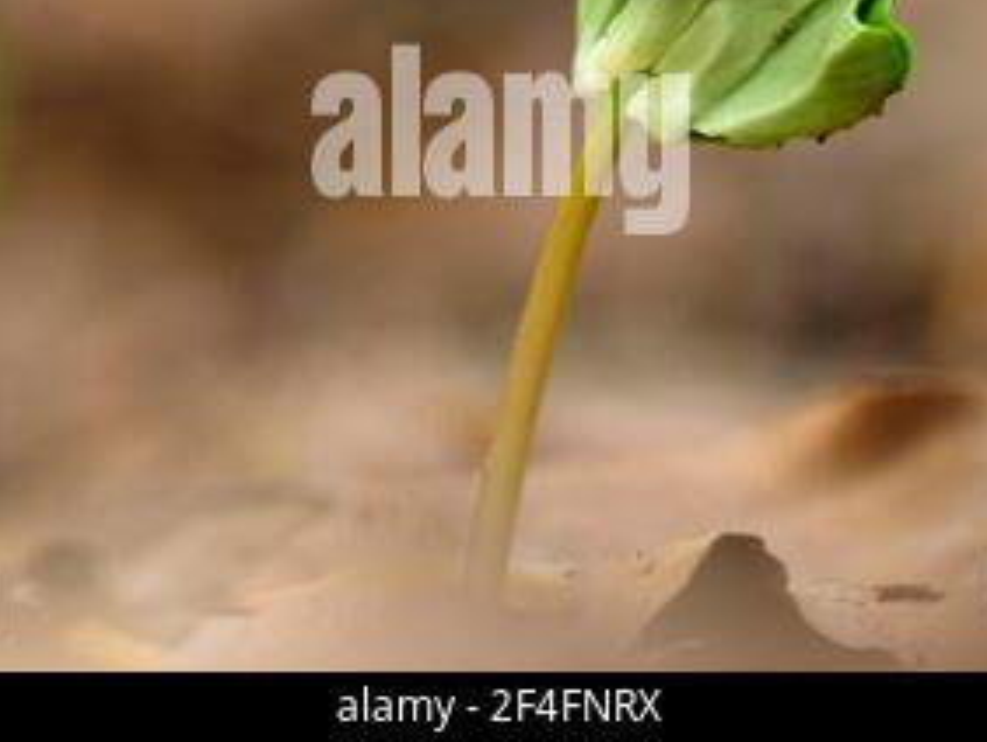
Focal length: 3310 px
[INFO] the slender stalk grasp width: 2 millimeters
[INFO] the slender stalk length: 26 millimeters
